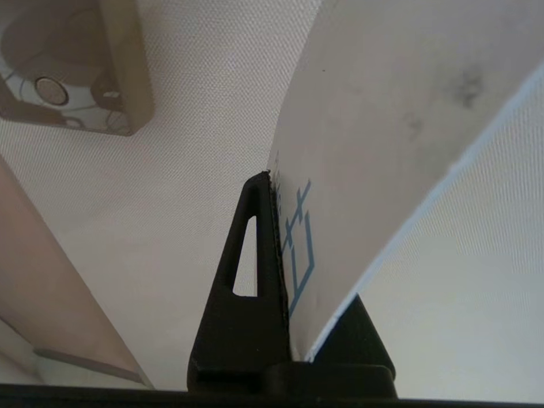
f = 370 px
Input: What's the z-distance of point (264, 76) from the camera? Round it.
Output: I'd estimate 0.17 metres.
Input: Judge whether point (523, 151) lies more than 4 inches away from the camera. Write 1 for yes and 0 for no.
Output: 1
